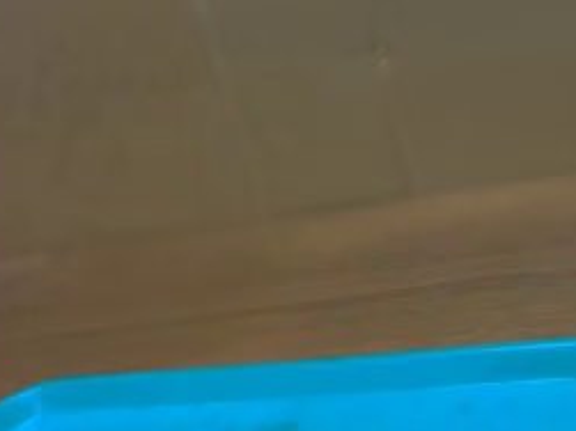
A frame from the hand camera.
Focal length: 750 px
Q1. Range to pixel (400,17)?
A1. Approx. 59.2 centimeters.

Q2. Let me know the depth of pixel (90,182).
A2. Approx. 76.6 centimeters.

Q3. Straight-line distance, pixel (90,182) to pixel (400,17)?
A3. Approx. 34.9 centimeters.

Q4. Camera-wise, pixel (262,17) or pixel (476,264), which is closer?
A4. Pixel (476,264).

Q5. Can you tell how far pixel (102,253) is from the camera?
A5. Approx. 76.0 centimeters.

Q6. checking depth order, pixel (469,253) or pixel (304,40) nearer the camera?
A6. Pixel (469,253).

